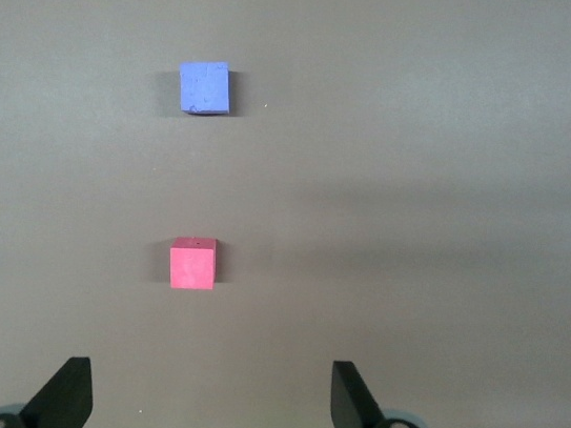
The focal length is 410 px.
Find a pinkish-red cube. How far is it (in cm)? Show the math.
Pixel: (194, 253)
Edge pixels: (170, 263), (215, 263)
Apparent span = 215 − 170 = 45 px
Physical span ≈ 6.1 cm
Depth = focal length × physical span ÷ apparent span = 410 × 6.1 ÷ 45 = 55.6 cm
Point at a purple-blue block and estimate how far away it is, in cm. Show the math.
Pixel: (205, 83)
Edge pixels: (204, 62), (204, 114)
Apparent span = 114 − 62 = 52 px
Physical span ≈ 6.3 cm
Depth = focal length × physical span ÷ apparent span = 410 × 6.3 ÷ 52 = 49.7 cm
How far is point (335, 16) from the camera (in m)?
0.551
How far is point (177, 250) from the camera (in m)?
0.560
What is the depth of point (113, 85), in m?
0.570
